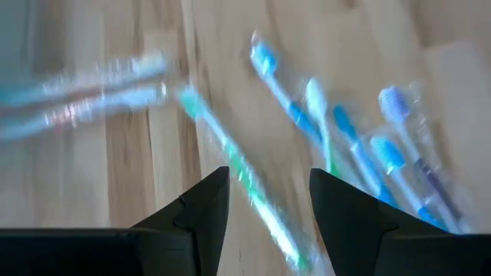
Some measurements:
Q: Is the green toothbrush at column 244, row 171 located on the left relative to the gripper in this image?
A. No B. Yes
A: B.
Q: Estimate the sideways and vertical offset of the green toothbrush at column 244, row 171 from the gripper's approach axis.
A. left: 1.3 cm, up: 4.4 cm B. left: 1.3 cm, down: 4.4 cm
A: B.
